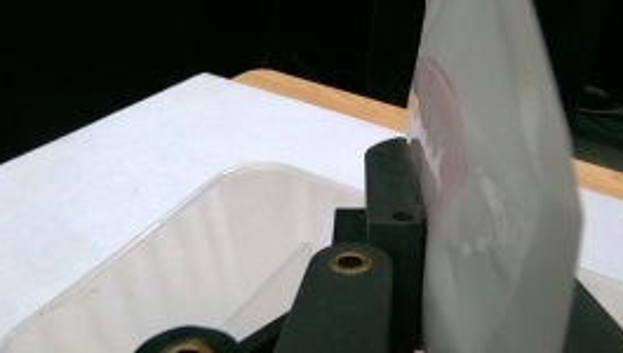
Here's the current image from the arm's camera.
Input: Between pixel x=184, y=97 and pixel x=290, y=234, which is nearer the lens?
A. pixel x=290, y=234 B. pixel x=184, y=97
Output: A.
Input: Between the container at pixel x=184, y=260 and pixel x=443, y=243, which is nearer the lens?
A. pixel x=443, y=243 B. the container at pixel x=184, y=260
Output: A.
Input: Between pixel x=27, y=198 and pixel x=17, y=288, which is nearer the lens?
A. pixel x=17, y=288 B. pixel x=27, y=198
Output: A.
